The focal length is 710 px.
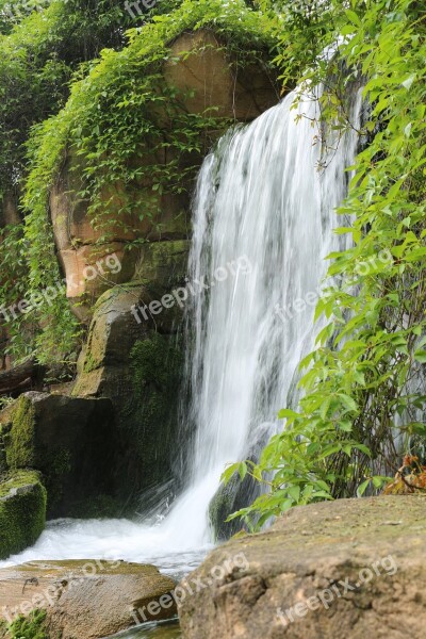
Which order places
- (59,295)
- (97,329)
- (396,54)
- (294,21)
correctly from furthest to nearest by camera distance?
(59,295) → (97,329) → (294,21) → (396,54)

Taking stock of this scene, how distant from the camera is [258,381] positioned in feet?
22.7

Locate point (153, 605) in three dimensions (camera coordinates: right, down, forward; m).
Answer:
(-0.30, 1.44, 3.57)

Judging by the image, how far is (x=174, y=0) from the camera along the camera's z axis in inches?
452

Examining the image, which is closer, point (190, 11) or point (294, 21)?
point (294, 21)

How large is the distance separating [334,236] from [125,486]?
3.55 meters

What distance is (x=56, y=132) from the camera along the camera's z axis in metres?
9.51

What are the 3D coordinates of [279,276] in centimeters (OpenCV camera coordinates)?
(69, -44, 732)

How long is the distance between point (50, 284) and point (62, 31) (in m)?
5.02

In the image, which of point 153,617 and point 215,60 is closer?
point 153,617

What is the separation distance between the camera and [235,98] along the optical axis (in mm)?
9422

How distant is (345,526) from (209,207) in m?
7.01

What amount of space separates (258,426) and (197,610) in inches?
190

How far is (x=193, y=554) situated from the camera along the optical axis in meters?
5.36

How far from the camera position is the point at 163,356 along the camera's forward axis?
27.2 ft

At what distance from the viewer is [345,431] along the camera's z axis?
316 cm

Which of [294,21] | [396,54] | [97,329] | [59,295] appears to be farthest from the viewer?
[59,295]

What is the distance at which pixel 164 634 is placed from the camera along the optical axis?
3.25 meters

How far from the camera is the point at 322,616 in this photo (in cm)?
163

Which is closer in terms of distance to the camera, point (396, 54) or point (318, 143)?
point (396, 54)

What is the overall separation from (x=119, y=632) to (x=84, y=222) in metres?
6.31

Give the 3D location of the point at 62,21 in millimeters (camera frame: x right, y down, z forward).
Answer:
(-2578, -5092, 12164)

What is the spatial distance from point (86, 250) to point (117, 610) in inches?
235
